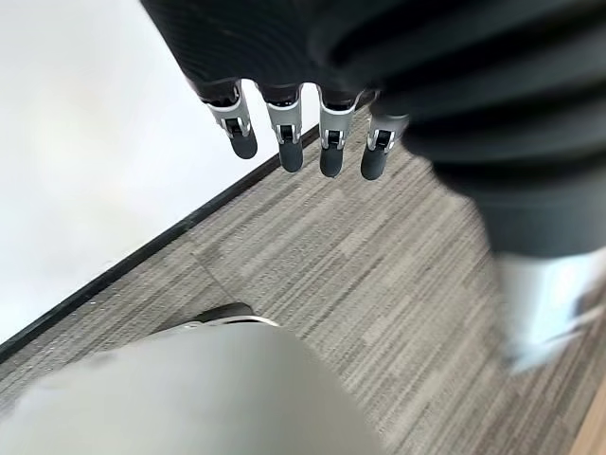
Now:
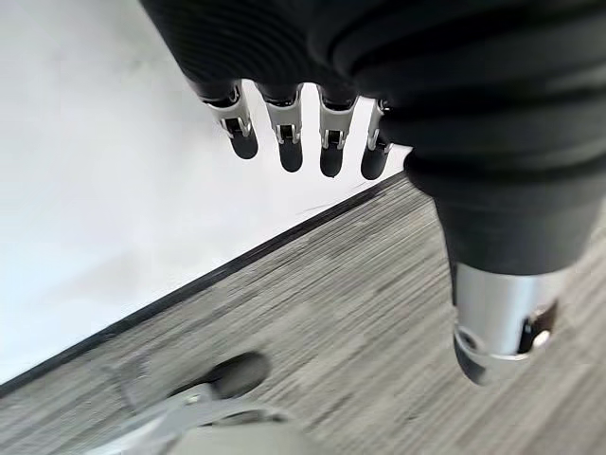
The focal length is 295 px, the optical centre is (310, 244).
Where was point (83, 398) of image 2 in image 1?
[177, 282]
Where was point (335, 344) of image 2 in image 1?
[366, 220]
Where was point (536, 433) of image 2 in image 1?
hidden
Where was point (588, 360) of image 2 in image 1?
hidden
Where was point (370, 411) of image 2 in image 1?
[398, 267]
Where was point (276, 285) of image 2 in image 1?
[310, 177]
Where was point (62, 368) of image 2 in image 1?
[152, 261]
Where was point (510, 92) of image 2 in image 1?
on the gripper
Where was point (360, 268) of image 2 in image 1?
hidden
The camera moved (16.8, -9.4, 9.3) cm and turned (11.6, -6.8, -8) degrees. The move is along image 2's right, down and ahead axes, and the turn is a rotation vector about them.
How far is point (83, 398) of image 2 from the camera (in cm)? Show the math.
Same point in image 1: (177, 282)
Lens distortion: small
Corrected for the turn = (177, 282) rotated by (-11.6, 6.8, 8) degrees = (205, 325)
Disparity in x = 205 - 83 = 122 px
Pixels from centre = 205 - 310 = -105 px
Depth = (focal length * move right - pixels from centre * move ahead) / disparity = (295 * 16.8 - (-105) * 9.3) / 122 = (4956 - (-976.5)) / 122 = 5932.5 / 122 = 48.6 cm
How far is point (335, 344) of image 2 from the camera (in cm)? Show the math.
Same point in image 1: (366, 220)
Lens distortion: small
Corrected for the turn = (366, 220) rotated by (-11.6, 6.8, 8) degrees = (402, 291)
Disparity in x = 402 - 335 = 67 px
Pixels from centre = 402 - 310 = 92 px
Depth = (focal length * move right - pixels from centre * move ahead) / disparity = (295 * 16.8 - 92 * 9.3) / 67 = (4956 - 855.6) / 67 = 4100.4 / 67 = 61.2 cm
